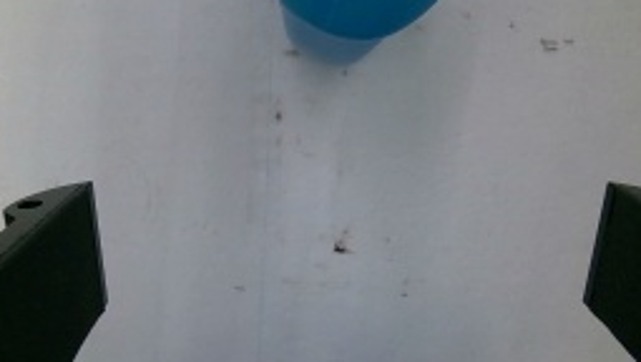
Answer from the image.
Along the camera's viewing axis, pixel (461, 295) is 29.0 cm out.
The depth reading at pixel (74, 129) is 27.3 cm.
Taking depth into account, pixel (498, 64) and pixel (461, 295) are 12.0 cm apart.
